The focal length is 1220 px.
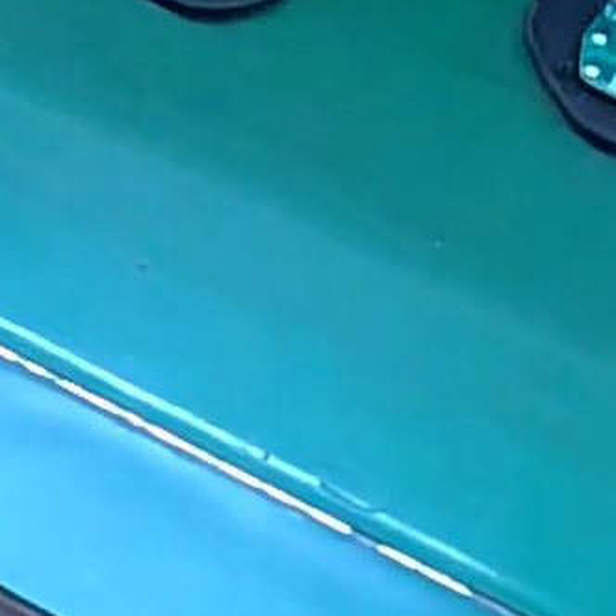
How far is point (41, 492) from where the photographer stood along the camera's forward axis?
289mm

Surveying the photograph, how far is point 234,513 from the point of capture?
0.289 metres

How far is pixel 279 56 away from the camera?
1.224 feet

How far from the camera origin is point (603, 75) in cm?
37.6

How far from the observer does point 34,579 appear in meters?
0.283

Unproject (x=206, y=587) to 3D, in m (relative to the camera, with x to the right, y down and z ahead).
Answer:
(-0.024, 0.066, 0.287)

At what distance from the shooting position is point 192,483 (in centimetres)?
29.2

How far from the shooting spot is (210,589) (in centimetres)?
28.7

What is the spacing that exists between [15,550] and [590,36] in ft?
0.755

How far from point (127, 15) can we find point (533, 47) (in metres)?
0.130

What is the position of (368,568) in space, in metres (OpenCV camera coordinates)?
(0.014, 0.061, 0.290)

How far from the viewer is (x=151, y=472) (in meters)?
0.292

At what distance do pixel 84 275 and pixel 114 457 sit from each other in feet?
0.804

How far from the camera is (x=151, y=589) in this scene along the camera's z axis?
285mm

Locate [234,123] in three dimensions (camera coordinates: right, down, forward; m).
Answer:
(-0.023, -0.058, 0.386)

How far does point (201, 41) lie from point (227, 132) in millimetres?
30

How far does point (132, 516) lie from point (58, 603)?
27mm
